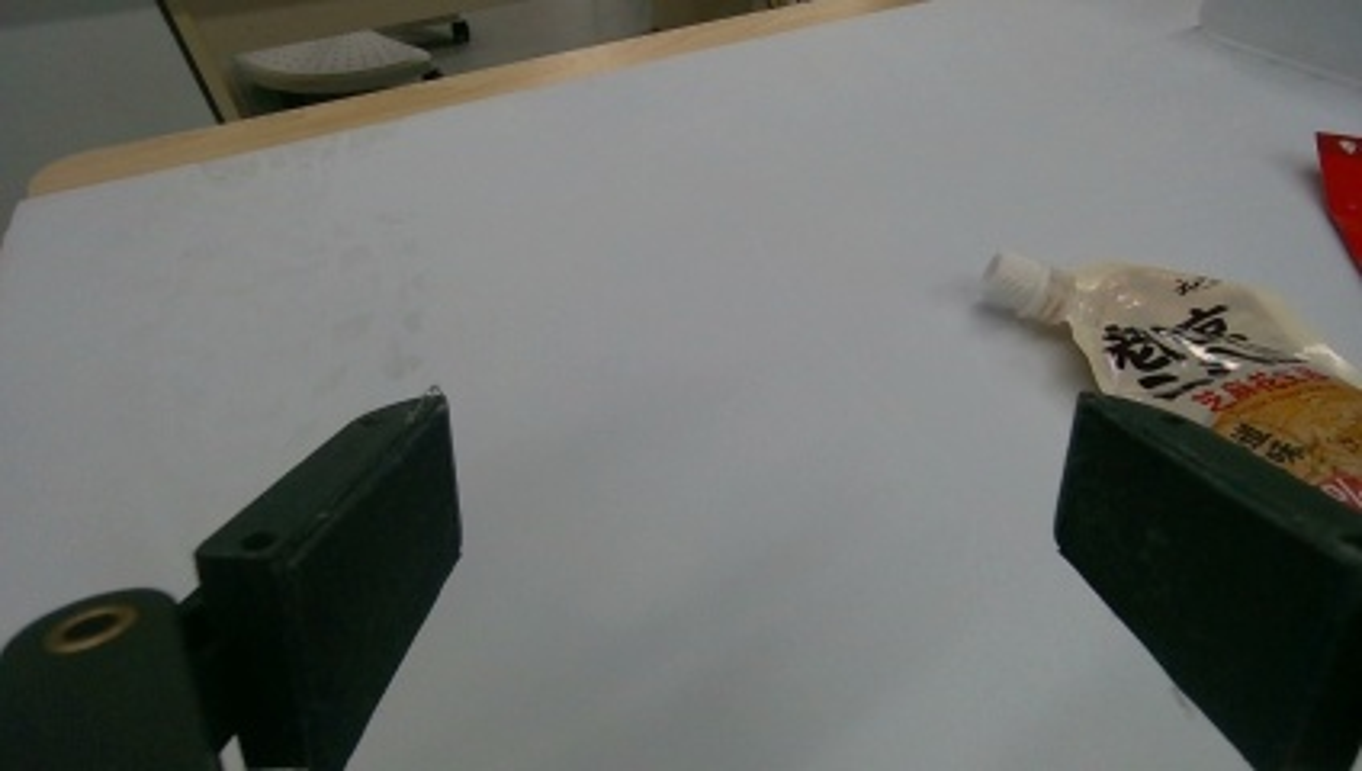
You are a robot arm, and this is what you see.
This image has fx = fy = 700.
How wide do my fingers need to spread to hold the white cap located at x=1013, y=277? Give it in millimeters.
Looks like 21 millimeters.
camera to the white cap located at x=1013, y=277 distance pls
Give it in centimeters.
Approximately 23.6 centimeters.
